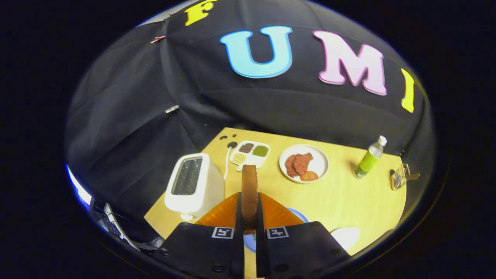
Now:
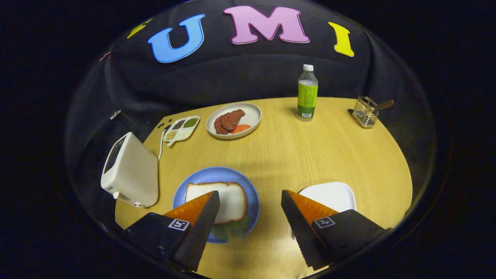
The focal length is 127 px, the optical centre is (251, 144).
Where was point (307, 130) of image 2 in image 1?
[356, 187]
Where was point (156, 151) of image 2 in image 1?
[221, 168]
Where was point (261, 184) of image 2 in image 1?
hidden
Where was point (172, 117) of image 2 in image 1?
[236, 133]
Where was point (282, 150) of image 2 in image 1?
[334, 202]
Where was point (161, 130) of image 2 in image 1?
[225, 145]
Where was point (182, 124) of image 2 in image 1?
[251, 148]
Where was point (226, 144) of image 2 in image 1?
[294, 186]
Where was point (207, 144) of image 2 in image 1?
[276, 181]
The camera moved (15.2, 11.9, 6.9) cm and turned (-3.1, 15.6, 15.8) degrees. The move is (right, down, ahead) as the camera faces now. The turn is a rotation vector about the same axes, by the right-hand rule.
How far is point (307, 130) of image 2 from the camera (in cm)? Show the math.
Same point in image 1: (356, 187)
Lens distortion: too large to triangulate
Depth by eye ≈ 37.6 cm
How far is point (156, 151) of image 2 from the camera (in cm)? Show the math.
Same point in image 1: (221, 168)
Lens distortion: too large to triangulate
Depth by eye ≈ 42.8 cm
